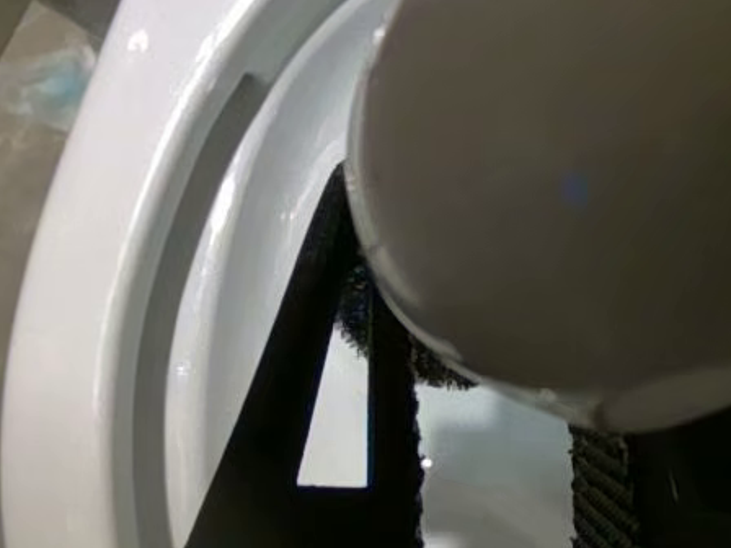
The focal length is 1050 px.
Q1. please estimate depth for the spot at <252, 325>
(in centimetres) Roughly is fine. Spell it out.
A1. forty-eight centimetres

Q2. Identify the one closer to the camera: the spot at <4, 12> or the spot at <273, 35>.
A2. the spot at <273, 35>

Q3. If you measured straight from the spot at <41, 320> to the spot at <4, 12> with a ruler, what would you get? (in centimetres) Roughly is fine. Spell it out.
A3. fifty-three centimetres

